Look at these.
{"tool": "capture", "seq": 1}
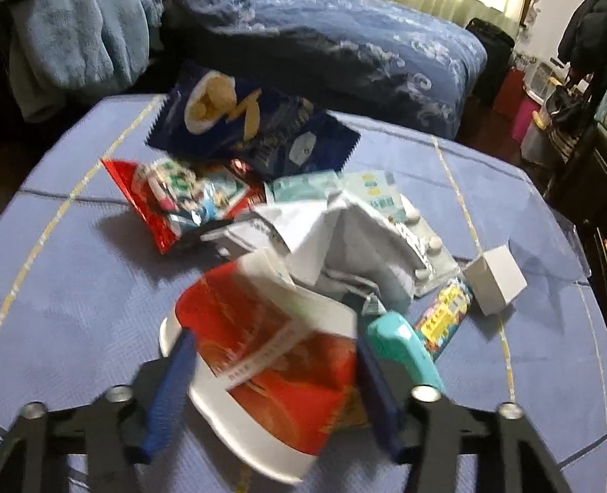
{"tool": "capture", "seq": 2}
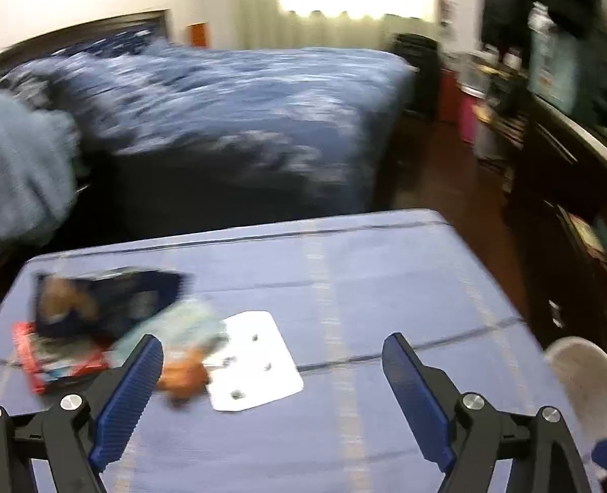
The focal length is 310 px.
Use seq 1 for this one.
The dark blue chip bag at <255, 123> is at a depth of 17.3 cm.
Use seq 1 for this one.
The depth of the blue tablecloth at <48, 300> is 13.1 cm.
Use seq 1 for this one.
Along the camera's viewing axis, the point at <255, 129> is 17.6 cm out.
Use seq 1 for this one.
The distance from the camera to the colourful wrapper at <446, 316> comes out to 16.7 cm.
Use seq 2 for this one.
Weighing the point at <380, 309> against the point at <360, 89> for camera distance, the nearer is the point at <380, 309>.
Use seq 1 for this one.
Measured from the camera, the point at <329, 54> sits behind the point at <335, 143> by 22.7 cm.
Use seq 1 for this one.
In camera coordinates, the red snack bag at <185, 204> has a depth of 15.9 cm.
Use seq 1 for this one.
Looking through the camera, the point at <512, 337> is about 17.8 cm away.
